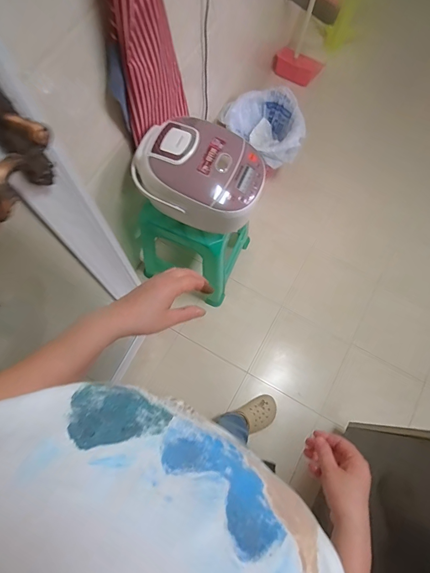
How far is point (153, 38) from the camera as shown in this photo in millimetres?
759

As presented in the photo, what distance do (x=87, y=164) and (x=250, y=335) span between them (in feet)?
2.953

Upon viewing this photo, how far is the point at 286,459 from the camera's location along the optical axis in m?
1.263

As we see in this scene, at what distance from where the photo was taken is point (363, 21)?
6.153ft

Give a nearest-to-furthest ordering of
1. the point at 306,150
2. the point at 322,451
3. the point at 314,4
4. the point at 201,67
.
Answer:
the point at 322,451 → the point at 201,67 → the point at 314,4 → the point at 306,150

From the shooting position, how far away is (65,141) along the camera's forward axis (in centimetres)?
76.7

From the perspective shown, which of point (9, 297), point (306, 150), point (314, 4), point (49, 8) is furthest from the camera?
point (306, 150)

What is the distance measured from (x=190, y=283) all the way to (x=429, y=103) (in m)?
2.145

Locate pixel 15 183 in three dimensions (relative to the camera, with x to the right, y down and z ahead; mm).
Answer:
(-244, -127, 423)

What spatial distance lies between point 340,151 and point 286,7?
0.735 meters

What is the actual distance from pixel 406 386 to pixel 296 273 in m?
0.635

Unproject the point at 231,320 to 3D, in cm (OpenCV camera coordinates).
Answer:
(7.0, 14.2, 146.2)

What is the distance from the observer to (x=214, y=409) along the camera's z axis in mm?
1314

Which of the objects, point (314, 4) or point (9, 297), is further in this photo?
point (314, 4)

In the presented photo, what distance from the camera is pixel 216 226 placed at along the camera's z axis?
100.8cm

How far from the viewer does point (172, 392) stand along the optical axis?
1.332 meters

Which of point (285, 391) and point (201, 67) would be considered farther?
point (285, 391)

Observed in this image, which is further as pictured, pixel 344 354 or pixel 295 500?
pixel 344 354

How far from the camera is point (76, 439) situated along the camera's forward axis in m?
0.229

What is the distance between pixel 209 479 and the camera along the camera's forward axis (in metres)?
0.250

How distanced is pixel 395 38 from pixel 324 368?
1.792 meters

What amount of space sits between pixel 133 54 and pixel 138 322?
602mm

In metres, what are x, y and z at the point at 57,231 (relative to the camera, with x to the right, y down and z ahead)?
(-0.249, -0.087, 0.546)
